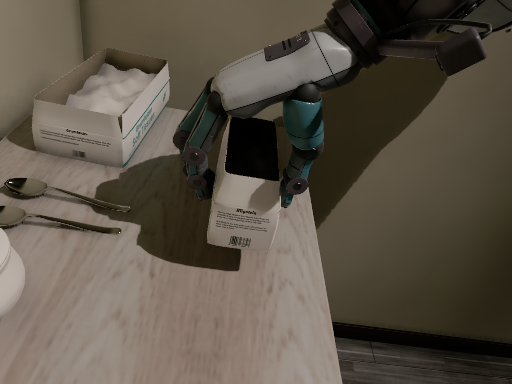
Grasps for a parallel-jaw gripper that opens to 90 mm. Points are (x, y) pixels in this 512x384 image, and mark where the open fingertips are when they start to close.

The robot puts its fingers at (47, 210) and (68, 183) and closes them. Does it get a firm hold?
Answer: Yes

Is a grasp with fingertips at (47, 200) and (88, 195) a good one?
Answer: No

